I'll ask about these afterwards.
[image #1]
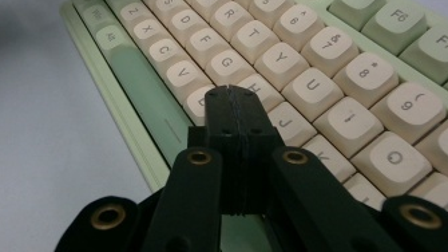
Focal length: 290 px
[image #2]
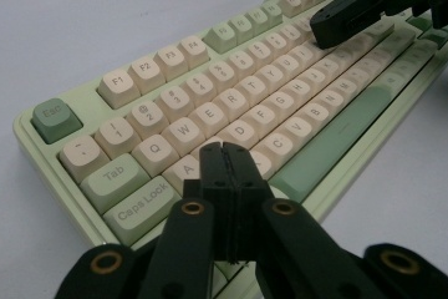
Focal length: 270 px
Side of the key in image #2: left.
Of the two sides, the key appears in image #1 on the right.
